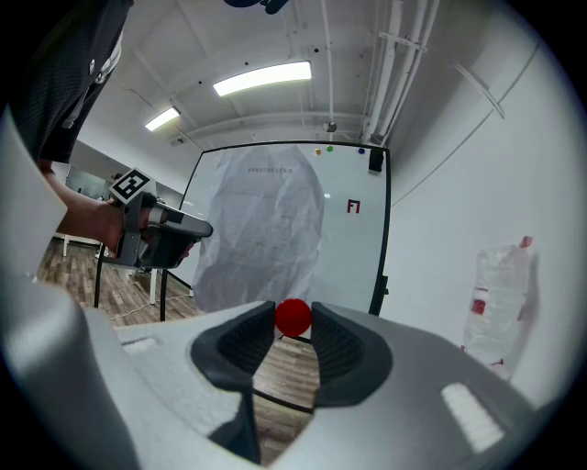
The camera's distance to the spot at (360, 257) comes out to 0.49 metres.
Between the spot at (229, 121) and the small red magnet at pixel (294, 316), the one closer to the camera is the small red magnet at pixel (294, 316).
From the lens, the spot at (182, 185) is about 3.35 metres away.
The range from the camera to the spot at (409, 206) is 1.42 metres.
